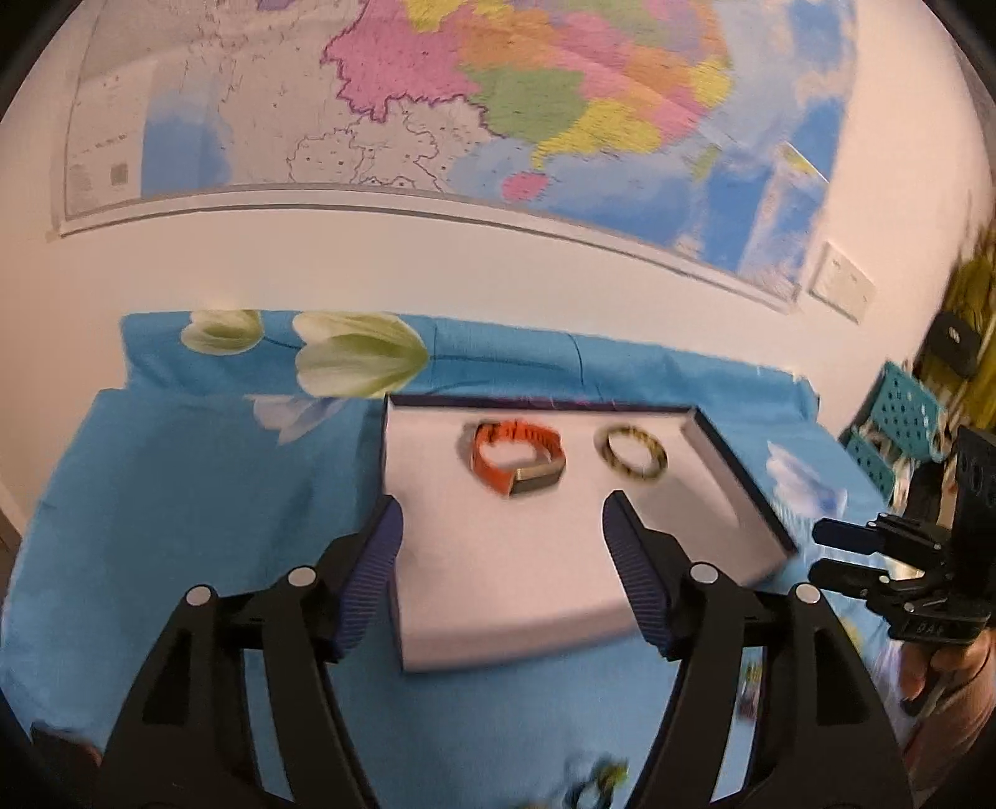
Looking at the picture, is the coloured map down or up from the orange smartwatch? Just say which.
up
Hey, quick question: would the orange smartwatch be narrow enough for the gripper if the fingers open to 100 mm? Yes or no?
yes
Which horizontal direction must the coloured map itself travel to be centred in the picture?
left
